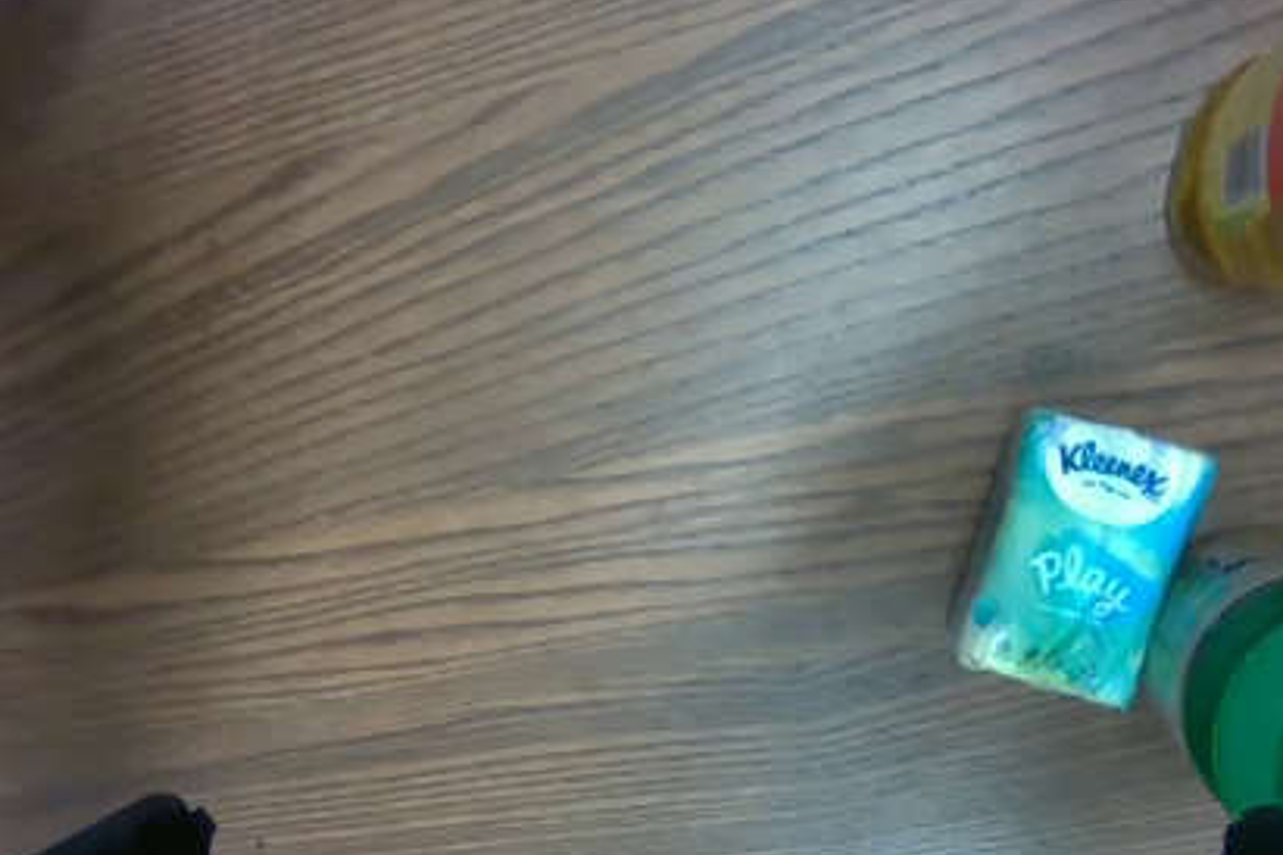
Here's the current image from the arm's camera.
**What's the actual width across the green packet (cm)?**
5.0 cm

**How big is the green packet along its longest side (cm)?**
7.3 cm

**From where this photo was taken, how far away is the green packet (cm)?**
26.9 cm

